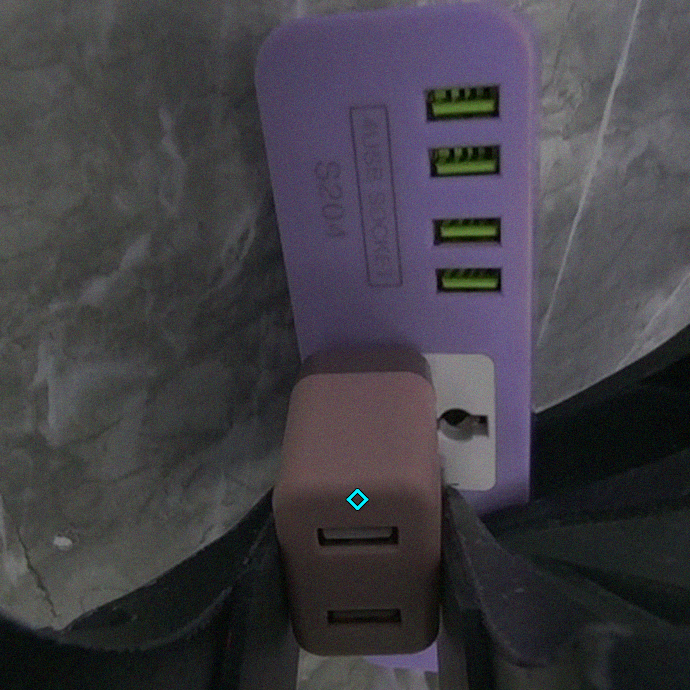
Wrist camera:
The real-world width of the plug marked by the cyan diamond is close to 27 millimeters.
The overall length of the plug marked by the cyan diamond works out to 52 millimeters.
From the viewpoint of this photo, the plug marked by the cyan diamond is 108 millimeters away.
